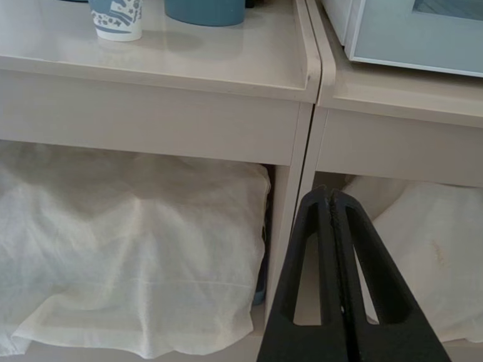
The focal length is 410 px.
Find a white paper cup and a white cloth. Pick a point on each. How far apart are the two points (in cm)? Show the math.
White paper cup: at (114, 27), depth ~ 47.4 cm
White cloth: at (83, 247), depth ~ 70.1 cm
Offset across the image ~ 31.4 cm
Depth offset = 70.1 - 47.4 = 22.7 cm
Total distance = sqrt(offset across the image**2 + depth offset**2) = sqrt(31.4**2 + 22.7**2) = 38.7 cm
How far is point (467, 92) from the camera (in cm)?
52.3
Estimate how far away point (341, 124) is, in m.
0.482
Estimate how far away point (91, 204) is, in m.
0.690
